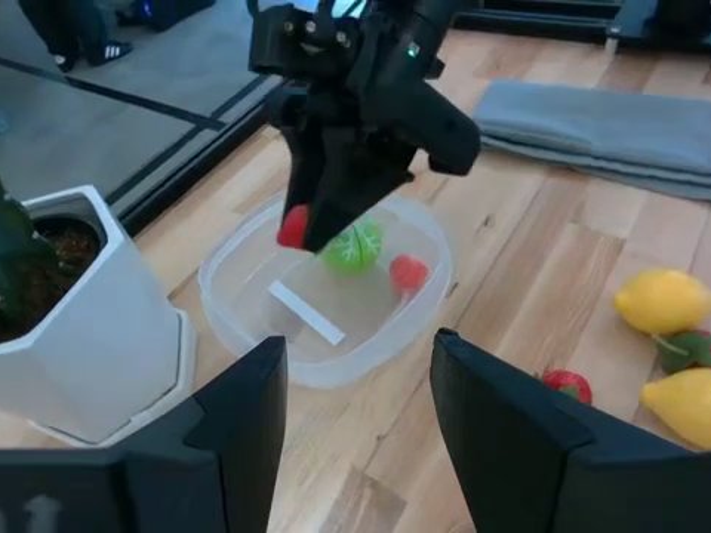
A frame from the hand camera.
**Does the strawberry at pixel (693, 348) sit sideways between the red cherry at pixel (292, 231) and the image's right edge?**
yes

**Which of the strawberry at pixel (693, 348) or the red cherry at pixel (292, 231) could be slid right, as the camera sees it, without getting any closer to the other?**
the strawberry

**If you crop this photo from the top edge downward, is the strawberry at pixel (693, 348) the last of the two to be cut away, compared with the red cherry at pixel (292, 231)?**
yes

